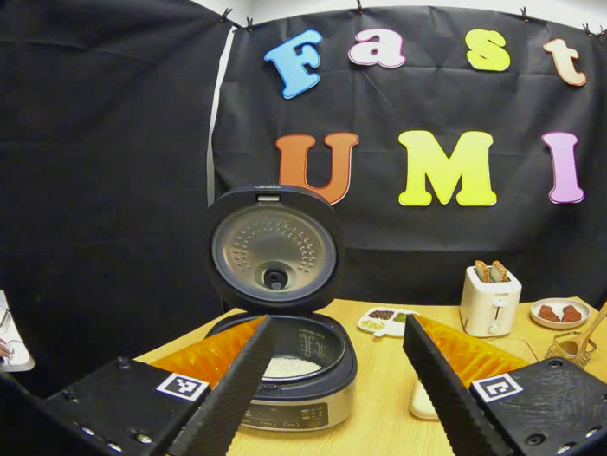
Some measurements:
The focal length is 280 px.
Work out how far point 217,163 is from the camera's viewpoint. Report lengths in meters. 1.059 m.
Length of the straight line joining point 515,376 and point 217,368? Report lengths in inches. 4.4 in.
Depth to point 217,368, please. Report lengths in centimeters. 9.8 cm.
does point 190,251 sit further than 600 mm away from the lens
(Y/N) Y.
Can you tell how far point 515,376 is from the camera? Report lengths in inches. 2.3 in.
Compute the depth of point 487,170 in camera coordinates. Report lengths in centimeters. 74.2 cm.
